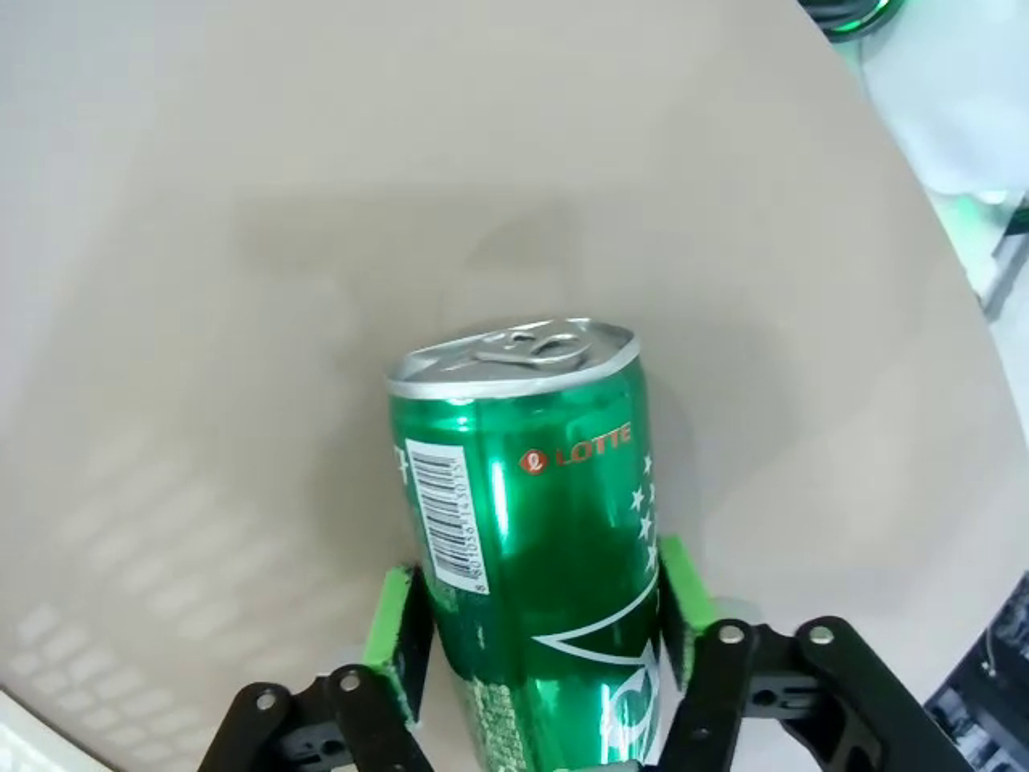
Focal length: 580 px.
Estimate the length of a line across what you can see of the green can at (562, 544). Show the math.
Physical size ≈ 4.6 cm
Opposite edges: (423, 557), (654, 536)
Size in the image = sqrt((654 - 423)^2 + (557 - 536)^2) = 232 px
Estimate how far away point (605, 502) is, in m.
0.102
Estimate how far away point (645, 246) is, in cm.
14.4
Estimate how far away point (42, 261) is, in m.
0.112
